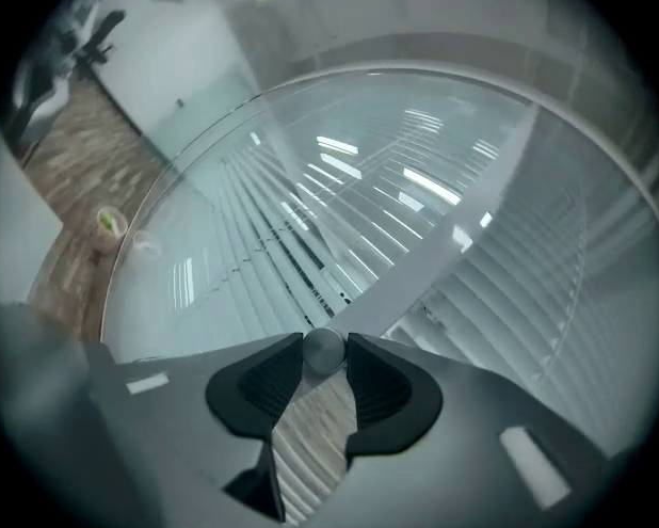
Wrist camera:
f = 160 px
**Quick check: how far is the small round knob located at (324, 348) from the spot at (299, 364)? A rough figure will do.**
approx. 2cm

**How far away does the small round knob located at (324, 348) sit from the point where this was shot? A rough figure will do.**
approx. 11cm

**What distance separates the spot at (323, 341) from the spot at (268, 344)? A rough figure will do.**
approx. 4cm

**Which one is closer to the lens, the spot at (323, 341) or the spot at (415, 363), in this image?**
the spot at (415, 363)

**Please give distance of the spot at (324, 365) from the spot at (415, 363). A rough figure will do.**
approx. 7cm

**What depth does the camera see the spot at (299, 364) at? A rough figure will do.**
approx. 10cm

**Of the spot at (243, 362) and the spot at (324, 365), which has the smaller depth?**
the spot at (243, 362)

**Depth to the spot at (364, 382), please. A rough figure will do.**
approx. 8cm

